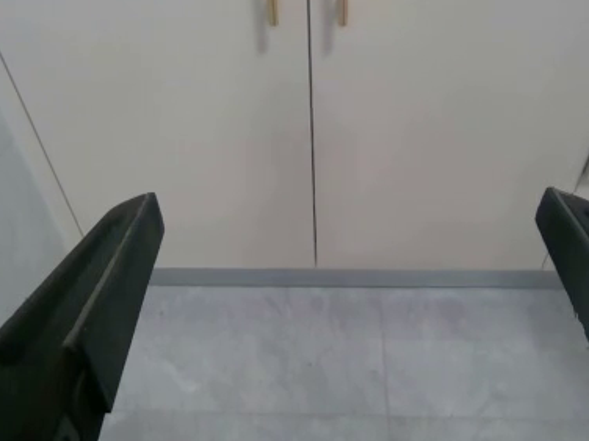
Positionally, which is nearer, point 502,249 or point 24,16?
point 24,16

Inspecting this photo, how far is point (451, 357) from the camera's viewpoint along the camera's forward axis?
0.865 metres

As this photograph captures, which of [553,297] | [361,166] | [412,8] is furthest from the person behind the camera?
[553,297]

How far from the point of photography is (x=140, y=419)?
793 mm

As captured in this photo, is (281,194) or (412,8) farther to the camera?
(281,194)

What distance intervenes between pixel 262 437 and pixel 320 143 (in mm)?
455

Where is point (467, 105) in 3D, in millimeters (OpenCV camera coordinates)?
(227, -152, 658)

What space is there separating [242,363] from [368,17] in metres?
0.588

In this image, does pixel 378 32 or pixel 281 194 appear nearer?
pixel 378 32

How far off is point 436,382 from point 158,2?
2.288 feet

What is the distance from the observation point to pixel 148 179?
762 mm

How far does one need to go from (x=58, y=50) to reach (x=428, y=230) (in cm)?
58.7

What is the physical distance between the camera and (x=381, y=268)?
0.886m

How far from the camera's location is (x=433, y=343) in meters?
0.889

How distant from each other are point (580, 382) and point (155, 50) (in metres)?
0.825

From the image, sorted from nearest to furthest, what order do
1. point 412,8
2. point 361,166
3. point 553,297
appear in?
point 412,8 < point 361,166 < point 553,297

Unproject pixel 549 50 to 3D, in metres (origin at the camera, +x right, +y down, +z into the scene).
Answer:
(0.309, -0.207, 0.600)

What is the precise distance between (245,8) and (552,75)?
388 millimetres

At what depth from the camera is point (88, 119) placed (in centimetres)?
69.6

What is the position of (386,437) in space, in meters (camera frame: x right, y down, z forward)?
(0.140, 0.334, 0.764)

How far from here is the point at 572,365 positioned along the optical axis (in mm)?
836

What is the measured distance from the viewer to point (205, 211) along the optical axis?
807 mm

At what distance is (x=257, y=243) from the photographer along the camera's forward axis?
85.3 centimetres
